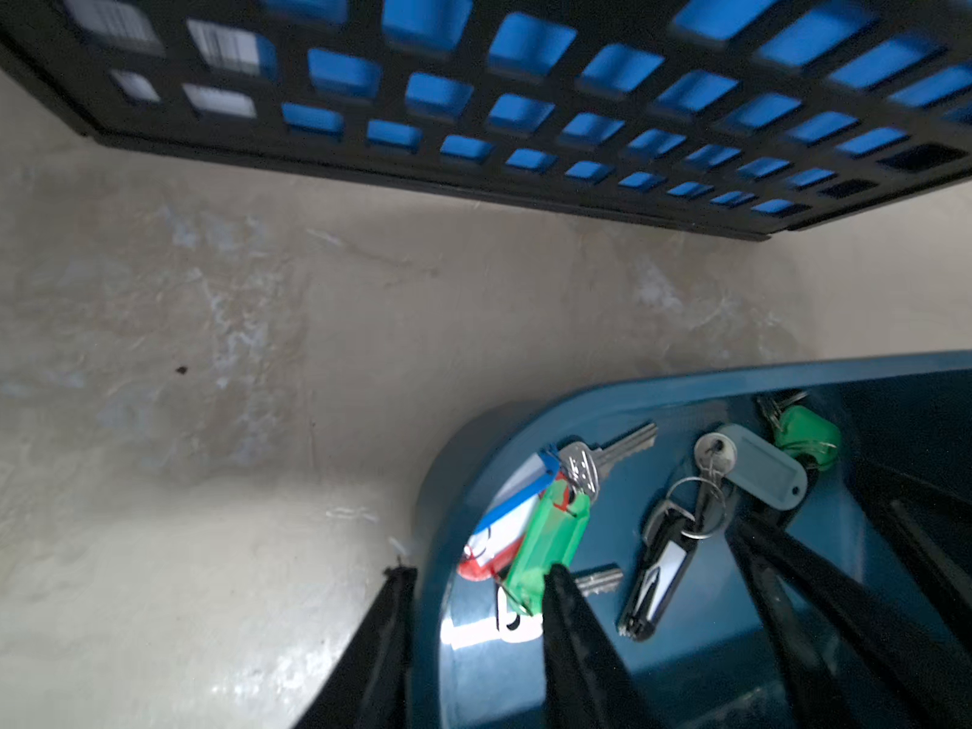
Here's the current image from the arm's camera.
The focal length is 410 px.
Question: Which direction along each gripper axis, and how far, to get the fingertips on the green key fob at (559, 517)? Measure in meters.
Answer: Move 0.026 meters right, 0.024 meters down and 0.040 meters forward.

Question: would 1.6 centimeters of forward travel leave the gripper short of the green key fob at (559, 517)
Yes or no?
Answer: Yes

